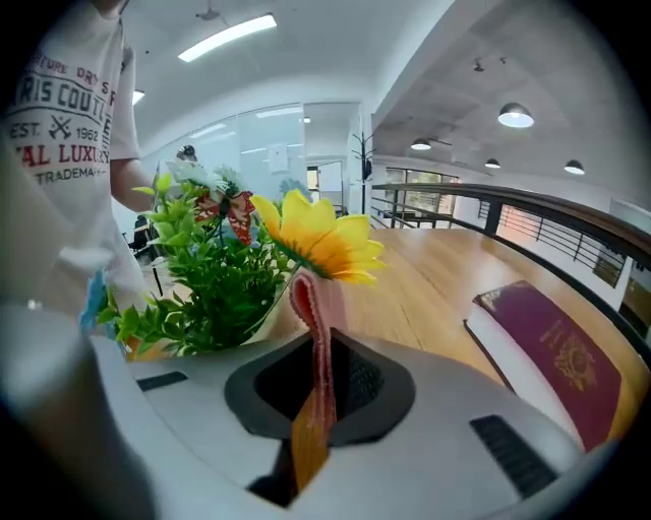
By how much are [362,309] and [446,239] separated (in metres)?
0.448

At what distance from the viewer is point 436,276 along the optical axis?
258mm

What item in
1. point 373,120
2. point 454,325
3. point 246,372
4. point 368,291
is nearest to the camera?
point 246,372

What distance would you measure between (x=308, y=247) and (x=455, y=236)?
0.615 meters

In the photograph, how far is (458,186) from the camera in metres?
0.716

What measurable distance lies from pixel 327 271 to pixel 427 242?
446 mm

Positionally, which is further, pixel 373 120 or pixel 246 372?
pixel 373 120

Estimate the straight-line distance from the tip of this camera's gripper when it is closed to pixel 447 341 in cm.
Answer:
15.9

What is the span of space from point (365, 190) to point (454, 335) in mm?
2388

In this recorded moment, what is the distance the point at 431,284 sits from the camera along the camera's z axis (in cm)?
23.8

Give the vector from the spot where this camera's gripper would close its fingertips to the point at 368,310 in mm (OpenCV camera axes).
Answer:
(66, 22, 95)

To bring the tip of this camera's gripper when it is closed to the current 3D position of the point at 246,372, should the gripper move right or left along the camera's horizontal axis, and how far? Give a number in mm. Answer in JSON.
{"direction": "left", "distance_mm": 25}

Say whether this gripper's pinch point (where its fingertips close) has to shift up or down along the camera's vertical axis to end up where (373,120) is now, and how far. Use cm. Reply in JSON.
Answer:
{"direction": "up", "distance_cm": 224.8}

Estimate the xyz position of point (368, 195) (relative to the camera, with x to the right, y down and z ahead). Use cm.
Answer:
(66.2, -94.6, 226.2)

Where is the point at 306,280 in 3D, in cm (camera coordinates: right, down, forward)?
(-1.2, 1.6, 9.5)

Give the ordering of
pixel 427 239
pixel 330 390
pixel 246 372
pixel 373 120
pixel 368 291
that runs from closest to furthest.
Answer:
1. pixel 246 372
2. pixel 330 390
3. pixel 368 291
4. pixel 427 239
5. pixel 373 120

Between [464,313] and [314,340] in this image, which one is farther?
[464,313]

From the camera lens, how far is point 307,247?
3.84 inches

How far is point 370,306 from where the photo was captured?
0.208 meters

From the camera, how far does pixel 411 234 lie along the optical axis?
1.626ft

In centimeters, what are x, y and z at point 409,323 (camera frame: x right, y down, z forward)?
(10.6, 8.6, 17.4)

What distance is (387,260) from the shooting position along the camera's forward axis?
32.8 centimetres

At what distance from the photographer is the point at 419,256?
339 mm

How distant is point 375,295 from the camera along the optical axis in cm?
22.9

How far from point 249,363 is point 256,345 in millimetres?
17

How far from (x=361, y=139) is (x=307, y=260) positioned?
256.8cm

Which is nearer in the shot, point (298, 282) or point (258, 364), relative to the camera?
point (258, 364)
